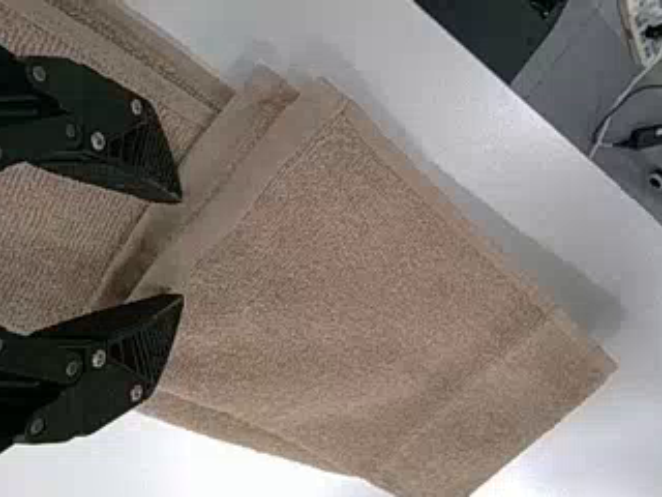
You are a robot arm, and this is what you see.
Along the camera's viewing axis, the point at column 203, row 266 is 214 millimetres out.
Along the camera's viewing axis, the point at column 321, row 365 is 260 millimetres out.
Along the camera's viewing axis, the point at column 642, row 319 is 330 millimetres out.
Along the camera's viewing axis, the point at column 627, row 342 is 337 millimetres out.
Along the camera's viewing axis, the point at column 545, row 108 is 1125 millimetres out.
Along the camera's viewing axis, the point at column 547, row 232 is 272 millimetres out.
